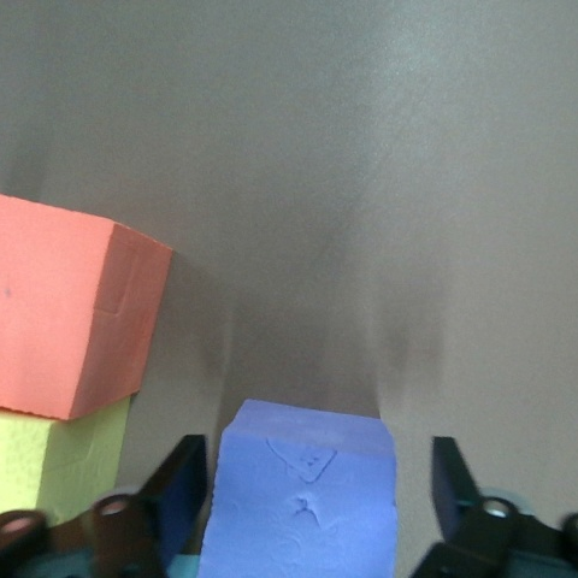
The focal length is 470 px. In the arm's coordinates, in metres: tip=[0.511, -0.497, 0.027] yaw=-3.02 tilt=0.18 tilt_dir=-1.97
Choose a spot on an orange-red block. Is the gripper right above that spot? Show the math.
Orange-red block: at (43, 302)
Spot straight below the gripper: (318, 470)
Error right in the image ≈ -0.080 m
Error up in the image ≈ 0.059 m
Image right, in the arm's axes = (cos(yaw), sin(yaw)) = (cos(-3.02), sin(-3.02)) = (-0.993, -0.121)
Image up, in the arm's axes = (-sin(yaw), cos(yaw)) = (0.121, -0.993)
Move = error right × image right + error up × image up = -0.080 × (-0.993, -0.121) + 0.059 × (0.121, -0.993) = (0.087, -0.049) m
Target = tip + move = (0.511, -0.497) + (0.087, -0.049) = (0.598, -0.546) m
Distance to move = √(0.087² + (-0.049)²) = 0.100 m
Lined up (within 0.02 m)? 0.100 ≥ 0.02, so no
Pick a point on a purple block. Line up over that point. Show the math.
Purple block: at (302, 494)
Spot straight below the gripper: (318, 470)
Error right in the image ≈ -0.006 m
Error up in the image ≈ 0.000 m
Image right, in the arm's axes = (cos(yaw), sin(yaw)) = (cos(-3.02), sin(-3.02)) = (-0.993, -0.121)
Image up, in the arm's axes = (-sin(yaw), cos(yaw)) = (0.121, -0.993)
Move = error right × image right + error up × image up = -0.006 × (-0.993, -0.121) + 0.000 × (0.121, -0.993) = (0.006, 0.001) m
Target = tip + move = (0.511, -0.497) + (0.006, 0.001) = (0.517, -0.496) m
Distance to move = √(0.006² + 0.001²) = 0.006 m
Lined up before moving (within 0.02 m)? 0.006 < 0.02, so yes
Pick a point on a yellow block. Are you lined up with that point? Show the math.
Yellow block: at (31, 463)
Spot straight below the gripper: (318, 470)
Error right in the image ≈ -0.083 m
Error up in the image ≈ 0.013 m
Image right, in the arm's axes = (cos(yaw), sin(yaw)) = (cos(-3.02), sin(-3.02)) = (-0.993, -0.121)
Image up, in the arm's axes = (-sin(yaw), cos(yaw)) = (0.121, -0.993)
Move = error right × image right + error up × image up = -0.083 × (-0.993, -0.121) + 0.013 × (0.121, -0.993) = (0.084, -0.003) m
Target = tip + move = (0.511, -0.497) + (0.084, -0.003) = (0.595, -0.500) m
Distance to move = √(0.084² + (-0.003)²) = 0.084 m
Lined up (within 0.02 m)? 0.084 ≥ 0.02, so no
